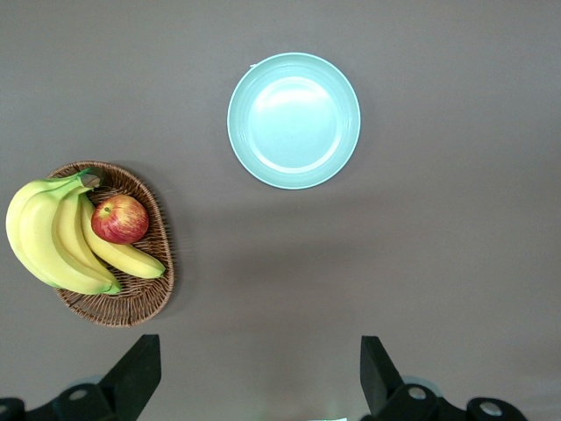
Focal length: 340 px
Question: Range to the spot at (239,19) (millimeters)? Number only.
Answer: 493

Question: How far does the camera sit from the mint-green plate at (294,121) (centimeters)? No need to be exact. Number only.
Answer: 52

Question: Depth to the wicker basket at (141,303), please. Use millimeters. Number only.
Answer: 580

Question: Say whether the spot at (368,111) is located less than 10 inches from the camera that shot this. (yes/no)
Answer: No

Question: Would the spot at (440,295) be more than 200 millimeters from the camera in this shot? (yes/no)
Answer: Yes

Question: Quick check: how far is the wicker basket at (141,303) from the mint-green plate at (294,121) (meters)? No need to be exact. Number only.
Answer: 0.40

